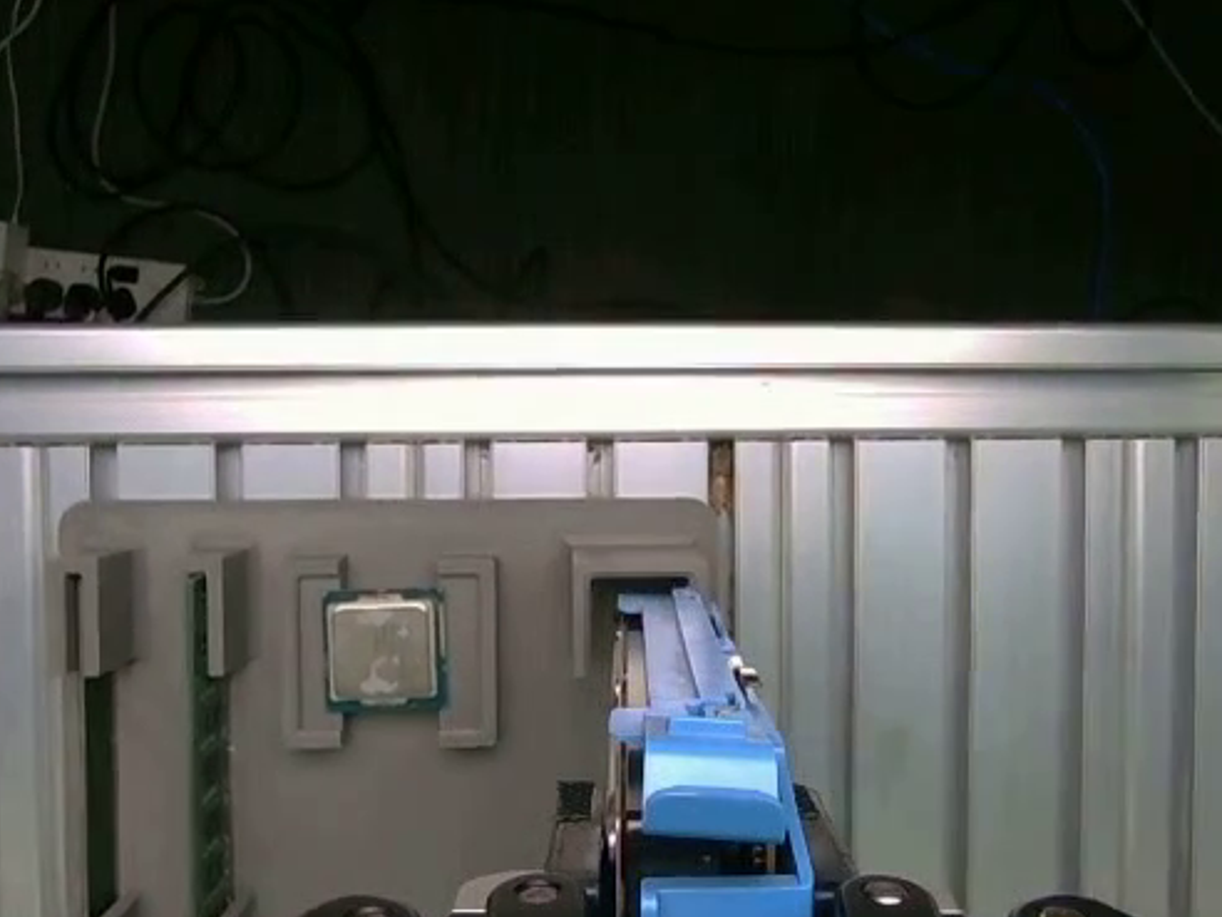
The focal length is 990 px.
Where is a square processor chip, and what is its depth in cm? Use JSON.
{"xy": [386, 652], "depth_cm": 29.8}
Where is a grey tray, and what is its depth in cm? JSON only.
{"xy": [505, 833], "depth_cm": 31.2}
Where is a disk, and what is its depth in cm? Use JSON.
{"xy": [699, 818], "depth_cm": 12.5}
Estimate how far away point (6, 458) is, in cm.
31.0
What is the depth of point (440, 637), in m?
0.301
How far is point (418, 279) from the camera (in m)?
1.138
